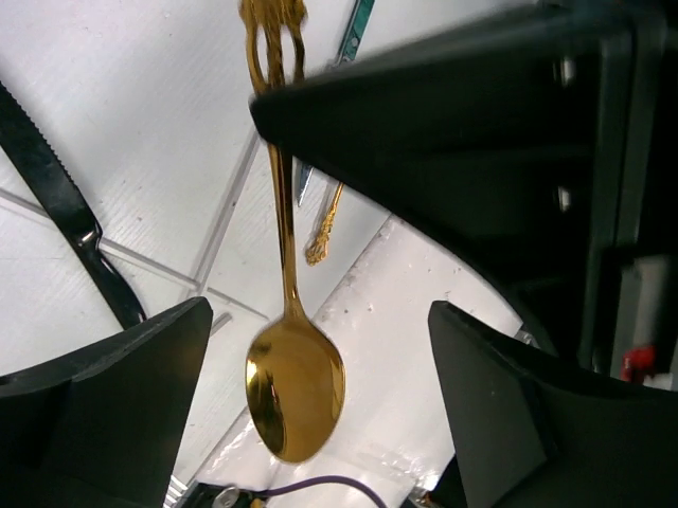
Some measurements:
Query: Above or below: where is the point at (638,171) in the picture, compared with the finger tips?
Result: Above.
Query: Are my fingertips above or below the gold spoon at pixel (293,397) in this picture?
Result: Above.
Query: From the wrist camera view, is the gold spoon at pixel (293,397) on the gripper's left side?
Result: Yes.
